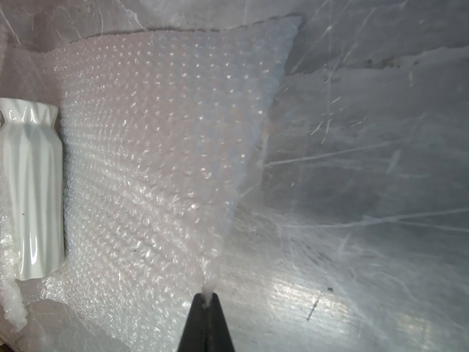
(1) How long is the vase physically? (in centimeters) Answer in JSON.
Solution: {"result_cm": 17.8}
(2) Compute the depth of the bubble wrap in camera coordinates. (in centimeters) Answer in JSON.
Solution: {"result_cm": 16.0}
